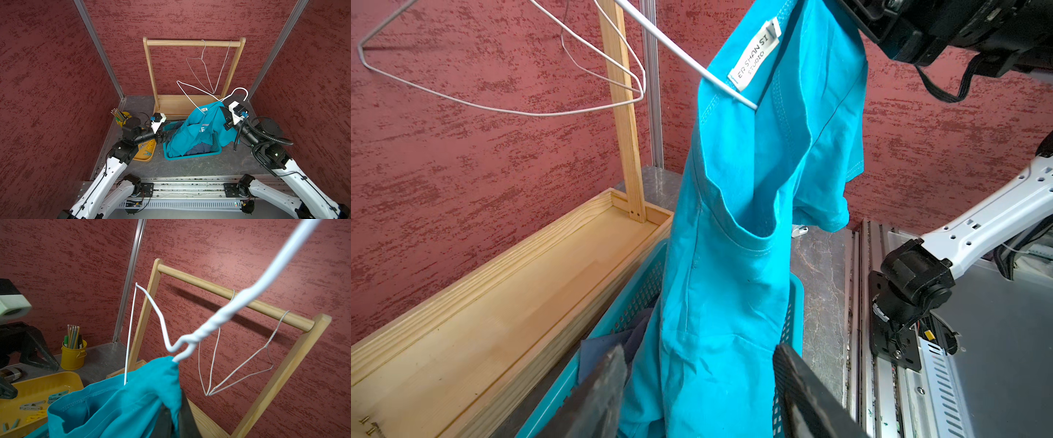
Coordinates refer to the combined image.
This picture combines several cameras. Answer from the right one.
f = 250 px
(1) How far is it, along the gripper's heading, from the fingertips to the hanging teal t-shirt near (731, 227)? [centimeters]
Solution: 10.0 centimeters ahead.
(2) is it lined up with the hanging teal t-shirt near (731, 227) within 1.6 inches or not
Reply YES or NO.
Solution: YES
